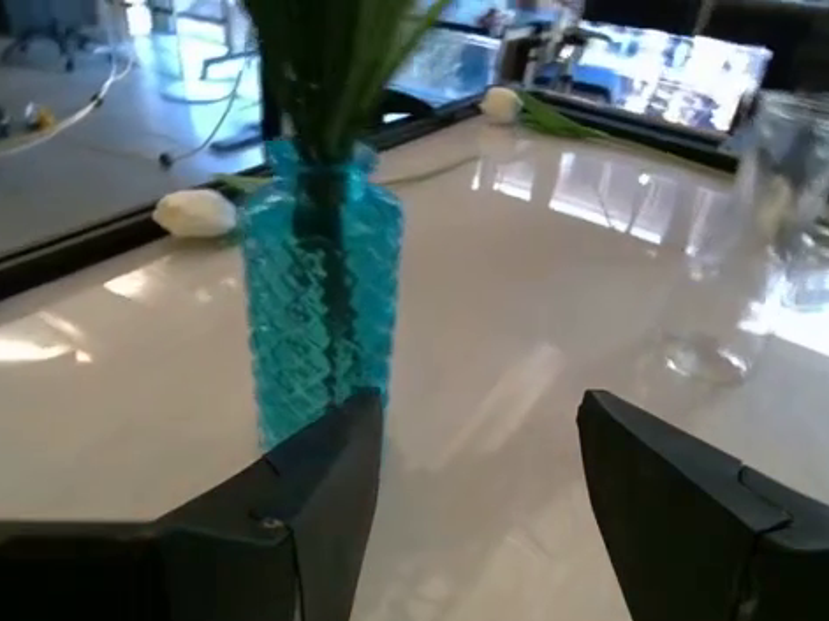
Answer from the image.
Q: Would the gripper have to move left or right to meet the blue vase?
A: left
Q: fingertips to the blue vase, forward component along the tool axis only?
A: 1.7 inches
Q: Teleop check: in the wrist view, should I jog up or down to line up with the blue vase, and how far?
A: up by 1.2 inches
